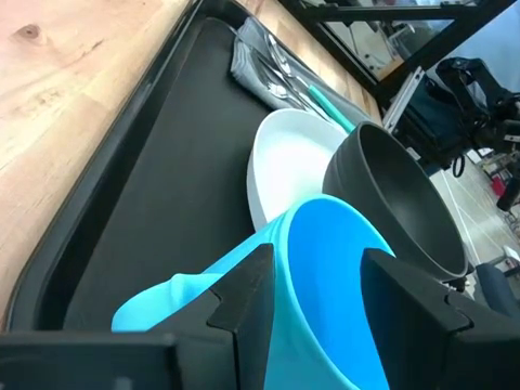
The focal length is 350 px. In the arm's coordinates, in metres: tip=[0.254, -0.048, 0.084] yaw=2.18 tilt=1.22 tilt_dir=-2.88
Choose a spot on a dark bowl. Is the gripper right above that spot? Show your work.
Dark bowl: pixel (368, 187)
Spot straight below the gripper: (170, 340)
Error right in the picture ~ 0.089 m
Error up in the picture ~ 0.110 m
Picture right, in the arm's axes = (cos(yaw), sin(yaw)) = (cos(2.18), sin(2.18)) = (-0.572, 0.820)
Picture up, in the arm's axes = (-sin(yaw), cos(yaw)) = (-0.820, -0.572)
Move = error right * picture right + error up * picture up = 0.089 * (-0.572, 0.820) + 0.110 * (-0.820, -0.572) = (-0.141, 0.010) m
Target = tip + move = (0.254, -0.048) + (-0.141, 0.010) = (0.113, -0.038) m
Length of the move = sqrt((-0.141)**2 + 0.010**2) = 0.141 m
Lined up (within 0.02 m)? 0.141 >= 0.02, so no
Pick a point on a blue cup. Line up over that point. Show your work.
Blue cup: pixel (313, 347)
Spot straight below the gripper: (170, 340)
Error right in the picture ~ 0.005 m
Error up in the picture ~ -0.023 m
Picture right, in the arm's axes = (cos(yaw), sin(yaw)) = (cos(2.18), sin(2.18)) = (-0.572, 0.820)
Picture up, in the arm's axes = (-sin(yaw), cos(yaw)) = (-0.820, -0.572)
Move = error right * picture right + error up * picture up = 0.005 * (-0.572, 0.820) + (-0.023) * (-0.820, -0.572) = (0.016, 0.017) m
Target = tip + move = (0.254, -0.048) + (0.016, 0.017) = (0.270, -0.031) m
Length of the move = sqrt(0.016**2 + 0.017**2) = 0.023 m
Lined up before the move (within 0.02 m)? 0.023 >= 0.02, so no
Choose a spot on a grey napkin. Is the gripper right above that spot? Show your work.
Grey napkin: pixel (251, 33)
Spot straight below the gripper: (170, 340)
Error right in the picture ~ 0.001 m
Error up in the picture ~ 0.293 m
Picture right, in the arm's axes = (cos(yaw), sin(yaw)) = (cos(2.18), sin(2.18)) = (-0.572, 0.820)
Picture up, in the arm's axes = (-sin(yaw), cos(yaw)) = (-0.820, -0.572)
Move = error right * picture right + error up * picture up = 0.001 * (-0.572, 0.820) + 0.293 * (-0.820, -0.572) = (-0.241, -0.167) m
Target = tip + move = (0.254, -0.048) + (-0.241, -0.167) = (0.013, -0.215) m
Length of the move = sqrt((-0.241)**2 + (-0.167)**2) = 0.293 m
Lined up (within 0.02 m)? 0.293 >= 0.02, so no
